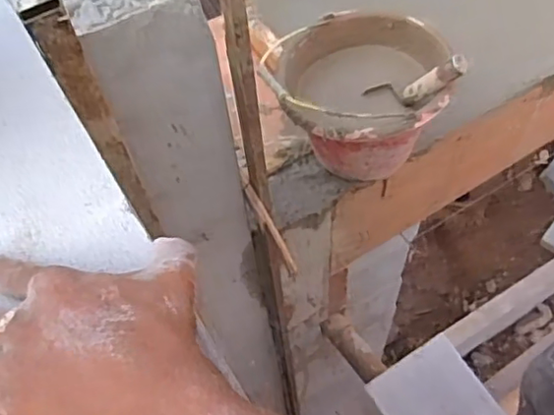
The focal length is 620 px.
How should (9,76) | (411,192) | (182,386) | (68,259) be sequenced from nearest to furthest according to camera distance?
(182,386), (68,259), (9,76), (411,192)

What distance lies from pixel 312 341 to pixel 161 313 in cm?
145.6

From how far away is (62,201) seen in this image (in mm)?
379

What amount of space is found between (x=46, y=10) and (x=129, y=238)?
28.0cm

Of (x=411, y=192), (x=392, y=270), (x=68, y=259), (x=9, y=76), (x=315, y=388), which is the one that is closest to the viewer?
(x=68, y=259)

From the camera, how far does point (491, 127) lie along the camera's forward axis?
4.276 feet

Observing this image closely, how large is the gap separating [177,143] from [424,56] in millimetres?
557

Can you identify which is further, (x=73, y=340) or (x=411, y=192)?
(x=411, y=192)

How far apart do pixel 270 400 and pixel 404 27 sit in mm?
1095

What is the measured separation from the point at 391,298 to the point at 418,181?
25.53 inches

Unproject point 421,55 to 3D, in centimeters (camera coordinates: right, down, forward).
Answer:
(26.8, -28.1, 113.8)

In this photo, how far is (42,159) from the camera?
1.308 ft

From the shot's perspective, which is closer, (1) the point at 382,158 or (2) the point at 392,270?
(1) the point at 382,158

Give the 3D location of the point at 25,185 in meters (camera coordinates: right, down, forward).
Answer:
(-0.154, -0.013, 0.389)

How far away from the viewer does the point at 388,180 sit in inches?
47.71

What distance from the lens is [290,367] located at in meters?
1.807

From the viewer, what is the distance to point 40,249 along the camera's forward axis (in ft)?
1.184

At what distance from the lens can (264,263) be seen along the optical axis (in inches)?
47.94

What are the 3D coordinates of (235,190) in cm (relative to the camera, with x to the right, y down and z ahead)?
(-6.4, -2.6, 96.3)

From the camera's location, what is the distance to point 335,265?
4.449 feet

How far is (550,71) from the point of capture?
1271mm

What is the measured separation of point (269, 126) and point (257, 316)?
1.380 feet

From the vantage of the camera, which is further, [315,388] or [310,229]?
[315,388]
